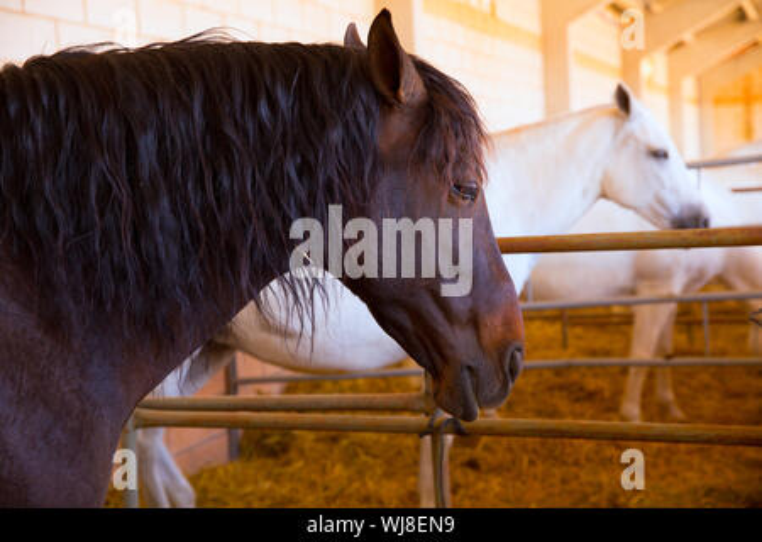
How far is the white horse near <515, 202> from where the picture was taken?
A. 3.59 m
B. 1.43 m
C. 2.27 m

A.

